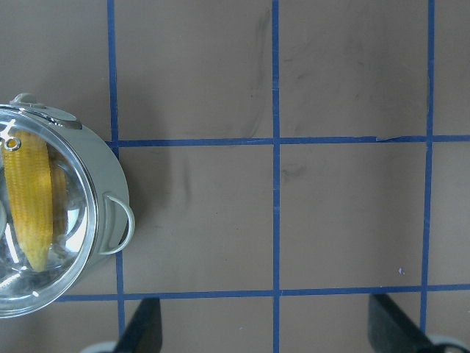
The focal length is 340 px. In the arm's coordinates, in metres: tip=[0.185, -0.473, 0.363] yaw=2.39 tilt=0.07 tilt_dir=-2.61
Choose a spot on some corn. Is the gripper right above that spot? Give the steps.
Corn: pixel (26, 163)
Going straight down, the gripper lands at: (241, 207)
Error right in the image: about -0.267 m
Error up in the image: about 0.072 m
Image right, in the arm's axes = (cos(yaw), sin(yaw)) = (cos(2.39), sin(2.39)) = (-0.731, 0.683)
Image up, in the arm's axes = (-sin(yaw), cos(yaw)) = (-0.683, -0.731)
Move = error right * image right + error up * image up = -0.267 * (-0.731, 0.683) + 0.072 * (-0.683, -0.731) = (0.146, -0.235) m
Goal = tip + move = (0.185, -0.473) + (0.146, -0.235) = (0.331, -0.708) m
Distance to move = sqrt(0.146^2 + (-0.235)^2) = 0.277 m
Lined up (within 0.02 m)? 0.277 >= 0.02, so no
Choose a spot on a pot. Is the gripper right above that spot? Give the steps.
Pot: pixel (66, 212)
Going straight down, the gripper lands at: (241, 207)
Error right in the image: about -0.236 m
Error up in the image: about 0.005 m
Image right, in the arm's axes = (cos(yaw), sin(yaw)) = (cos(2.39), sin(2.39)) = (-0.731, 0.683)
Image up, in the arm's axes = (-sin(yaw), cos(yaw)) = (-0.683, -0.731)
Move = error right * image right + error up * image up = -0.236 * (-0.731, 0.683) + 0.005 * (-0.683, -0.731) = (0.169, -0.165) m
Goal = tip + move = (0.185, -0.473) + (0.169, -0.165) = (0.354, -0.638) m
Distance to move = sqrt(0.169^2 + (-0.165)^2) = 0.236 m
Lined up (within 0.02 m)? 0.236 >= 0.02, so no
